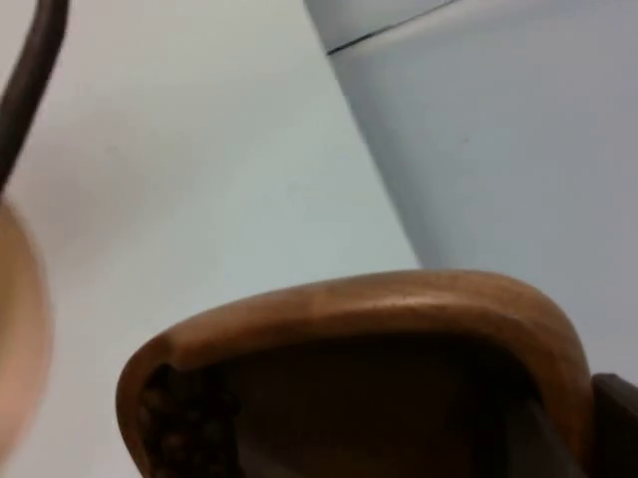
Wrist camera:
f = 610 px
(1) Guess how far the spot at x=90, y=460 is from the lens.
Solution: roughly 13.4 in
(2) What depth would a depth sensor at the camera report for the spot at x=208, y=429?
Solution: roughly 5.2 in
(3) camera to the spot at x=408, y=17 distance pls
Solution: roughly 19.0 in
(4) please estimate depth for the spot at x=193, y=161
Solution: roughly 16.1 in
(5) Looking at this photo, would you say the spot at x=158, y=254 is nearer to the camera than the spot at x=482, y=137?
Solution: yes
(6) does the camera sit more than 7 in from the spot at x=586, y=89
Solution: yes
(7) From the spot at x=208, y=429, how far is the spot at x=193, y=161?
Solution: roughly 11.8 in
